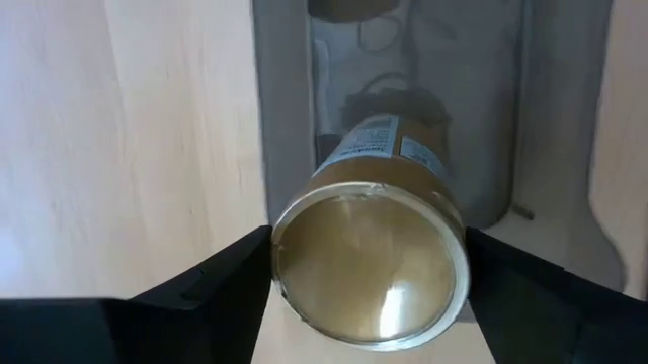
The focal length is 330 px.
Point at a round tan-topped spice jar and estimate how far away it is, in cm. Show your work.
Location: (370, 262)
Edge pixels: (272, 247), (461, 223)
Size in the image = sqrt((461 - 272)^2 + (247 - 223)^2) = 191 px
True size: about 5.3 cm
Depth = focal length * true size / size in the image = 330 * 5.3 / 191 = 9.2 cm
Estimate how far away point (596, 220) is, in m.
0.20
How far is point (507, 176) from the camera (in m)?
0.20
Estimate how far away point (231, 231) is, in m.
0.22
